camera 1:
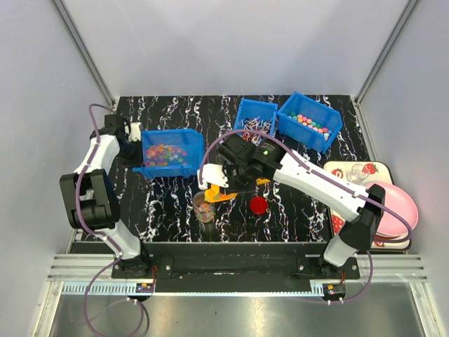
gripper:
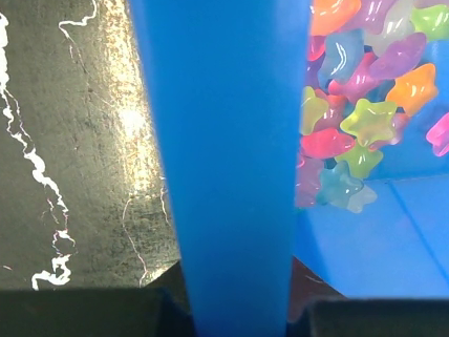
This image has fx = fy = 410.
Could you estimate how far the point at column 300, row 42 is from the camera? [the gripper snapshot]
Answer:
0.033 meters
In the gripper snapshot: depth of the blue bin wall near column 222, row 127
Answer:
0.036 meters
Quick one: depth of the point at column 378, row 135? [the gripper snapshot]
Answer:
0.166 meters
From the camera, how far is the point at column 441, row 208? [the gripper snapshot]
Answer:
0.168 meters
